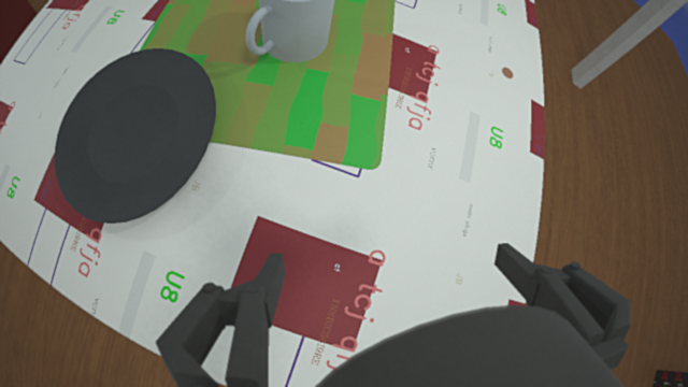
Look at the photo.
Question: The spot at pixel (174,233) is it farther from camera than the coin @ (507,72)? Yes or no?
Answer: No.

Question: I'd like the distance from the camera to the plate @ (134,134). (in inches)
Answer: 12.4in.

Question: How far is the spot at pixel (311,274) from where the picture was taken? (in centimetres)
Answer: 31.1cm.

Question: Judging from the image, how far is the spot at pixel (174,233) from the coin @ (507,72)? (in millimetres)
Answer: 515mm.

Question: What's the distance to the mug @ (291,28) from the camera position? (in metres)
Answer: 0.316m.

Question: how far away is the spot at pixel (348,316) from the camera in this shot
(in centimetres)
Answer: 30.5cm.

